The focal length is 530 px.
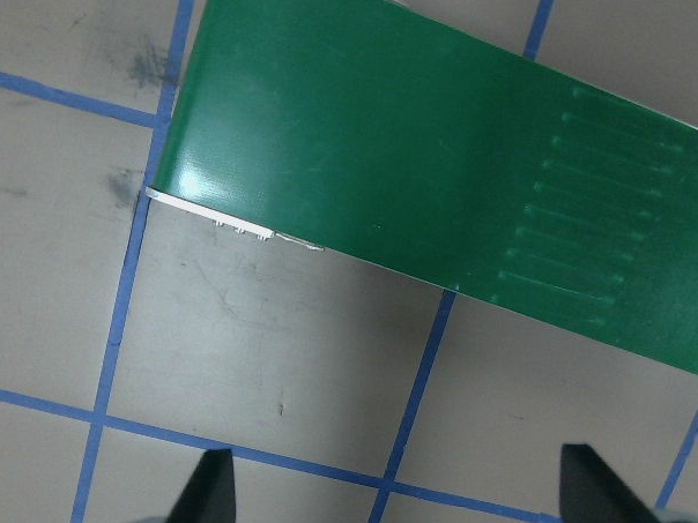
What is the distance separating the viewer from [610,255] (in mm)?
346

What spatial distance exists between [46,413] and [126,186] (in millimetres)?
195

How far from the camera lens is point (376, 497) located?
17.75 inches

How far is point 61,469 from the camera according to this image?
43.4 cm

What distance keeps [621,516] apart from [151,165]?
1.204 ft

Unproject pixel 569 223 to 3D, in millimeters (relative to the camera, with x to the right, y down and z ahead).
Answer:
(141, -24, 341)

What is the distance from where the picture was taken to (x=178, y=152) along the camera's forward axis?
0.320 m

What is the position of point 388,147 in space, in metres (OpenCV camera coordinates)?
(0.024, -0.070, 0.327)

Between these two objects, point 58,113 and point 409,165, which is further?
point 58,113

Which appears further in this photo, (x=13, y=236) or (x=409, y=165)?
(x=13, y=236)

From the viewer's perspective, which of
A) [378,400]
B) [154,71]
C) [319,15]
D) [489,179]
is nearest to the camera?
[319,15]

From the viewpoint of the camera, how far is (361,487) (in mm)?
449

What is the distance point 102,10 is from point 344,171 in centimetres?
21.1

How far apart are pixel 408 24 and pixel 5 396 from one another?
406 millimetres

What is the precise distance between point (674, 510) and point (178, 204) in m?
0.488

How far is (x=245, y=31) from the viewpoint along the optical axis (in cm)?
31.1

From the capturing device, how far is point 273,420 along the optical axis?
434 mm

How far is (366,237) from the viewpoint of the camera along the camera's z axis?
334 mm

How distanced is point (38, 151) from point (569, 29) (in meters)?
0.394

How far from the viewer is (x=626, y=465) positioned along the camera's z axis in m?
0.457

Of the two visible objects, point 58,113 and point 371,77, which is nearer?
point 371,77

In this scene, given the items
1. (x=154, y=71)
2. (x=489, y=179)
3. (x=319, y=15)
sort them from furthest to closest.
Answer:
(x=154, y=71)
(x=489, y=179)
(x=319, y=15)

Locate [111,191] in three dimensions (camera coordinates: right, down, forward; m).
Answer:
(-0.174, -0.052, 0.394)
